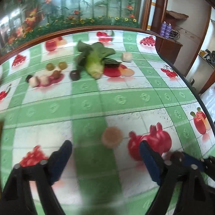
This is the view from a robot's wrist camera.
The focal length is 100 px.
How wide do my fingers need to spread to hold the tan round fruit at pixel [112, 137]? 2.8 centimeters.
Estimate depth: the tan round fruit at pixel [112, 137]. 13.4 centimeters.
